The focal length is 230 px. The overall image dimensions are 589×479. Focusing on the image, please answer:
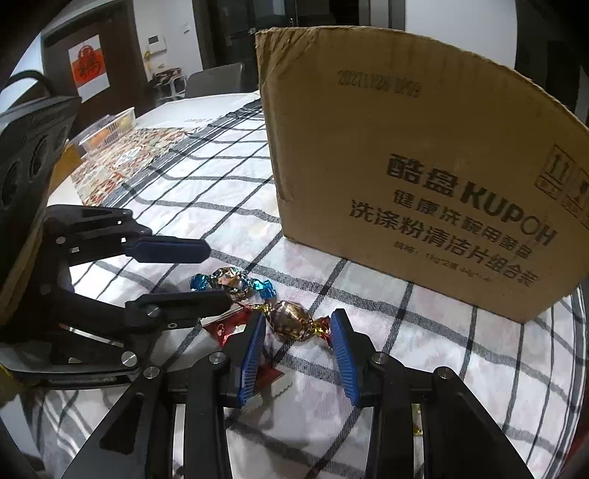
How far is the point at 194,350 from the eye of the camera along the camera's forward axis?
132 millimetres

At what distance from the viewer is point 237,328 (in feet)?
0.407

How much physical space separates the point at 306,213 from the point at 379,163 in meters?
0.063

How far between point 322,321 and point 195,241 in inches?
3.86

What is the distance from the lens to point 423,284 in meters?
0.146

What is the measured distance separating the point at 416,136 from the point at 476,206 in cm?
4.5

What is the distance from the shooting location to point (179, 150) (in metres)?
0.332

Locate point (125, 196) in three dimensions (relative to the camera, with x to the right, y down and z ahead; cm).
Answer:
(-26.3, -8.8, 26.5)

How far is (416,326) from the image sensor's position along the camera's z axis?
0.134 metres

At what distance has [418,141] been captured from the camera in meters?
0.076

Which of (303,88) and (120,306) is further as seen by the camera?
(120,306)

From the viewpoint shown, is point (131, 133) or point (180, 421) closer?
point (180, 421)

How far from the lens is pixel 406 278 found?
15.1 cm

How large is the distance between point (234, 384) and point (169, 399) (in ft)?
0.086

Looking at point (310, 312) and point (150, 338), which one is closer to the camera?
point (150, 338)

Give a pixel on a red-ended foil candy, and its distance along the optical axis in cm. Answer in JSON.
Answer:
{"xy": [292, 320], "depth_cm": 12.7}

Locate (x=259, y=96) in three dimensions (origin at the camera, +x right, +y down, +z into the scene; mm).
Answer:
(-111, -451, 531)

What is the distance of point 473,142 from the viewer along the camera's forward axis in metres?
0.062

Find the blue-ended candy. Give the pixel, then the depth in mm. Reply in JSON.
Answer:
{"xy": [231, 281], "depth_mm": 146}
